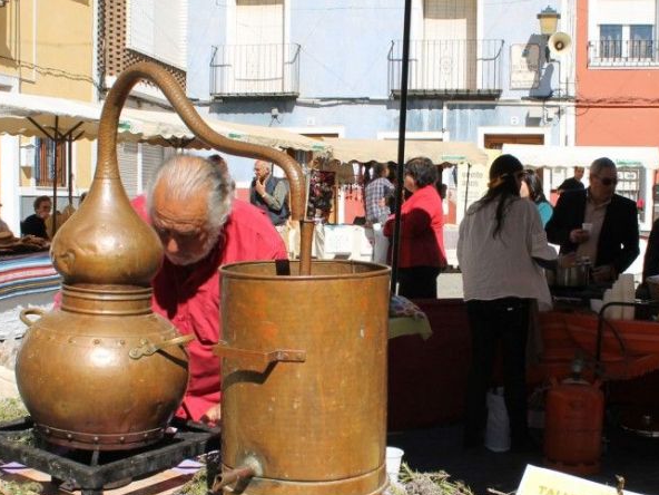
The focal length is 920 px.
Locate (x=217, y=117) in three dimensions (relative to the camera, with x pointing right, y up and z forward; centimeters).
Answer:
(-256, 298, 2142)

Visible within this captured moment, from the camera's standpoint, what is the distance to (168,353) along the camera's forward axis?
1.74m

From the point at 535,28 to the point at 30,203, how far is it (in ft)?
36.1

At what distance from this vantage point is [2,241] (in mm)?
8782

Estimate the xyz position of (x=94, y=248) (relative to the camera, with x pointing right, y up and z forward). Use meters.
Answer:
(-0.43, 0.00, 1.73)

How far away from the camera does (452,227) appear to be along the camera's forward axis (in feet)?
62.4

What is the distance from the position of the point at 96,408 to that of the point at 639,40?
19425mm

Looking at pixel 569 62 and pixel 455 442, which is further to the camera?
pixel 569 62

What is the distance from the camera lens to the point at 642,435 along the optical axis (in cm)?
460

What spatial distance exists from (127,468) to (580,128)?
61.8 ft

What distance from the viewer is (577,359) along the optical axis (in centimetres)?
448

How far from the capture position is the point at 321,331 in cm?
139

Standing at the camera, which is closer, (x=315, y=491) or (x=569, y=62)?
(x=315, y=491)

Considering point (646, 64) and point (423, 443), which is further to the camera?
point (646, 64)

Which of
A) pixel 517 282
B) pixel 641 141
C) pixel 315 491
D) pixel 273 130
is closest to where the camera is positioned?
pixel 315 491

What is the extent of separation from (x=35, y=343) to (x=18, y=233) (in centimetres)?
1418

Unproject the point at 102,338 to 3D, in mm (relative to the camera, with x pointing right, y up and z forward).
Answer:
(-411, -165, 1693)

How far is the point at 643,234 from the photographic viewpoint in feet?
61.2

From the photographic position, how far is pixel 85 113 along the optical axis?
9.63 meters

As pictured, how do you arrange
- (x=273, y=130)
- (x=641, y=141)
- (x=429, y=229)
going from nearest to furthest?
(x=429, y=229) < (x=273, y=130) < (x=641, y=141)

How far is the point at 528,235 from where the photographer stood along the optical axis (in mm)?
4536

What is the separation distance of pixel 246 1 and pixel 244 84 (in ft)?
6.59

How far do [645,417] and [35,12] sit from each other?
13.8m
